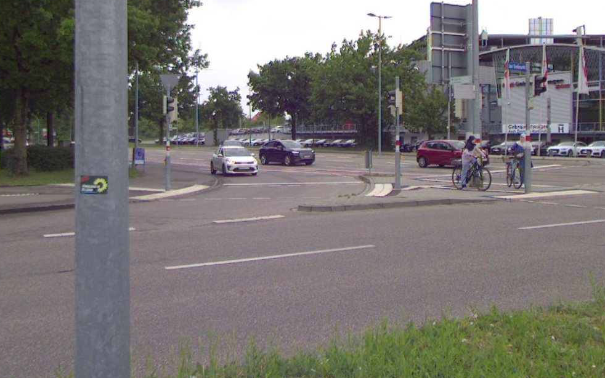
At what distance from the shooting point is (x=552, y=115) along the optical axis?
67926 mm

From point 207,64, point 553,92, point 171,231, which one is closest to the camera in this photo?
point 171,231

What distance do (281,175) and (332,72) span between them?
3851 cm

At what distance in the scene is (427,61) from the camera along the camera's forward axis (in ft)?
70.7

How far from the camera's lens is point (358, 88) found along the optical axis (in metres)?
61.2

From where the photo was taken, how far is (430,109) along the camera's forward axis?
58.8 meters

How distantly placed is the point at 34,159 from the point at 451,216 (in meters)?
24.7

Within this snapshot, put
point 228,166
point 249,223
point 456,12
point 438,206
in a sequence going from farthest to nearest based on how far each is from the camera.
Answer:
point 228,166, point 456,12, point 438,206, point 249,223

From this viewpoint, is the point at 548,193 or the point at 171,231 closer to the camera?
the point at 171,231

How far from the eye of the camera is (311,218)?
10.9m

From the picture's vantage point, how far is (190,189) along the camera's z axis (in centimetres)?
1935

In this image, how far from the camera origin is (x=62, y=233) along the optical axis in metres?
9.34

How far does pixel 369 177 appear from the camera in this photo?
75.8ft

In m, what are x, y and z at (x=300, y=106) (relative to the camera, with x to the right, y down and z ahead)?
(-0.31, -9.88, 74.75)

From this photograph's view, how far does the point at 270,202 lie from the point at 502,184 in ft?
26.6

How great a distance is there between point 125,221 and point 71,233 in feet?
3.93

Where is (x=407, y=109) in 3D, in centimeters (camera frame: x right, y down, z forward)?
(984, -728, 5728)

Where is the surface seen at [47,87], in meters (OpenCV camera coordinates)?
(-10.58, -4.01, 24.37)

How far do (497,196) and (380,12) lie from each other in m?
33.1

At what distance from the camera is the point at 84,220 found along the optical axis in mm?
10763

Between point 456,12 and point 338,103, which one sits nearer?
point 456,12

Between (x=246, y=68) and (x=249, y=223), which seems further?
(x=246, y=68)

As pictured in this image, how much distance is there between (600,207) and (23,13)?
20.7 metres
